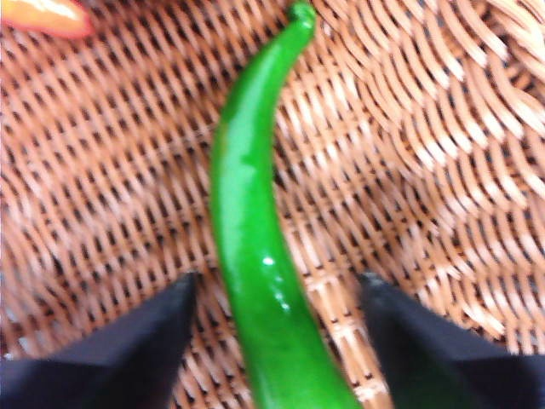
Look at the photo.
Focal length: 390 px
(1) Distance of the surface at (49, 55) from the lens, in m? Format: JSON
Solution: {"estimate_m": 0.153}
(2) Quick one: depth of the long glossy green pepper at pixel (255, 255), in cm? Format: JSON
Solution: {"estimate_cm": 12.1}
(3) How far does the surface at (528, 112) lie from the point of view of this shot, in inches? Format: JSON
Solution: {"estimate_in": 4.4}
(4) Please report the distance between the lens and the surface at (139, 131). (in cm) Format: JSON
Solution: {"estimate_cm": 15.2}
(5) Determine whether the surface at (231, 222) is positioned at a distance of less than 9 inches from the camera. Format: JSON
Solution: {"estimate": true}
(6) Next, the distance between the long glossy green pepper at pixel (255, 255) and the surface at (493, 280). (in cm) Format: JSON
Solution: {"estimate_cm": 8.2}
